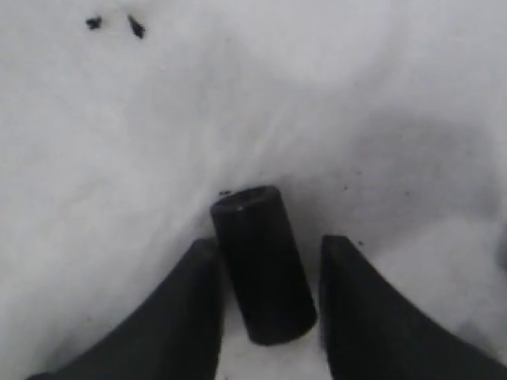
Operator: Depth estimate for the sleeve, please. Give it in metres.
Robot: About 0.112m
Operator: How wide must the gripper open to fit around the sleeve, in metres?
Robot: About 0.018m
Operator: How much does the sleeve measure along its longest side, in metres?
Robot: About 0.037m
